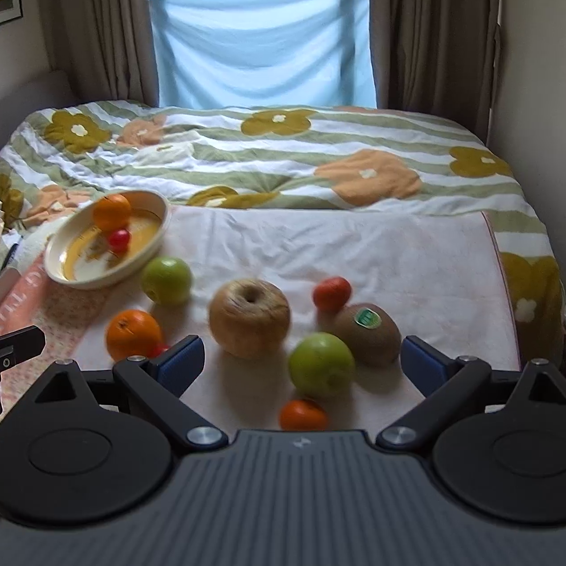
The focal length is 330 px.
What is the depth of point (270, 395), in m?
0.27
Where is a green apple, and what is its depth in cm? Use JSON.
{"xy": [322, 363], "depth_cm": 24.0}
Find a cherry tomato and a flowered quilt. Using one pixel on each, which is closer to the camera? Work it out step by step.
Cherry tomato: pixel (332, 293), depth ≈ 31.2 cm
Flowered quilt: pixel (337, 158), depth ≈ 95.2 cm
Depths: 31.2 < 95.2
Answer: cherry tomato
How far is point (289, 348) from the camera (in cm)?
30.2
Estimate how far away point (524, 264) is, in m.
0.56
